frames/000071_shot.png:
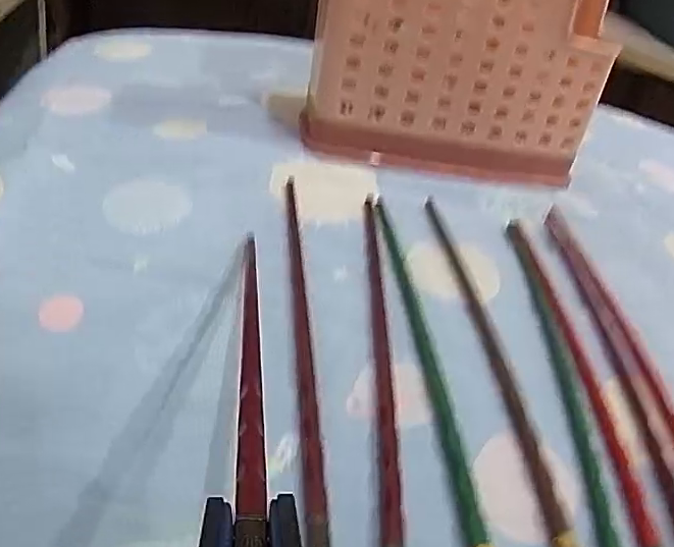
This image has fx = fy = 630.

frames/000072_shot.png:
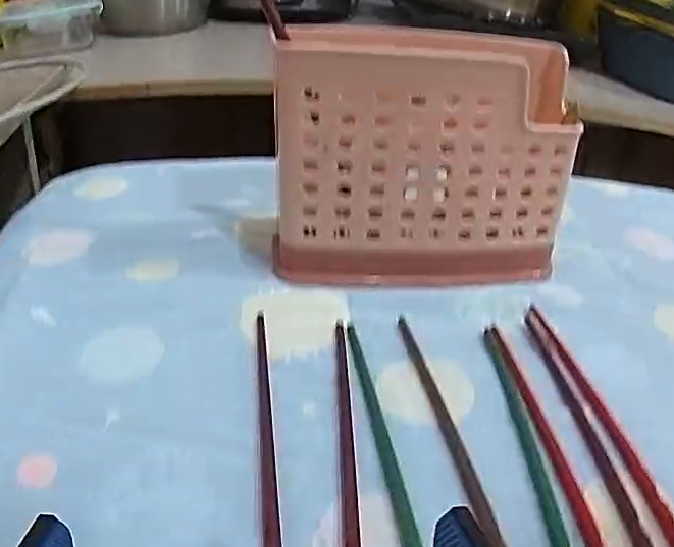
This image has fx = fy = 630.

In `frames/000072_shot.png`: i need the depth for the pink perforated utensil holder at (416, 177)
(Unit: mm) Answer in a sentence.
The pink perforated utensil holder at (416, 177) appears at a camera distance of 355 millimeters.
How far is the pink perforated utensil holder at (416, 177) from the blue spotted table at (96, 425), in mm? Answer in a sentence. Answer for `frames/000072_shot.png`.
From the pink perforated utensil holder at (416, 177) to the blue spotted table at (96, 425) it is 218 millimeters.
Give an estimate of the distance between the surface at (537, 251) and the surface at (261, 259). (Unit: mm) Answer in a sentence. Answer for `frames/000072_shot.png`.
The distance of the surface at (537, 251) from the surface at (261, 259) is about 182 millimeters.
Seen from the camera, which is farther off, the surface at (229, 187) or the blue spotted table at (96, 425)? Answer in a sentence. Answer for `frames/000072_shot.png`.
Of the surface at (229, 187) and the blue spotted table at (96, 425), the one farther from the camera is the surface at (229, 187).
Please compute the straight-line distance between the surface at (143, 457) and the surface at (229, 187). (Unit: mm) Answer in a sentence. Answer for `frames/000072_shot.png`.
The distance from the surface at (143, 457) to the surface at (229, 187) is 280 millimeters.
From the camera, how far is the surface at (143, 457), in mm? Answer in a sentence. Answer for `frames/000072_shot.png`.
The range from the camera to the surface at (143, 457) is 259 millimeters.
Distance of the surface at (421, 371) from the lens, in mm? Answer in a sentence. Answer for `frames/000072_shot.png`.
The camera's distance to the surface at (421, 371) comes out to 317 millimeters.
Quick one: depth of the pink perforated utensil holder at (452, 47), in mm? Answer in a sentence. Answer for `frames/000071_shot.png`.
From where the picture was taken, the pink perforated utensil holder at (452, 47) is about 338 millimeters away.
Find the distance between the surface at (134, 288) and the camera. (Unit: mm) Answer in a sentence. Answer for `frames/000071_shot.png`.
From the lens, the surface at (134, 288) is about 267 millimeters away.
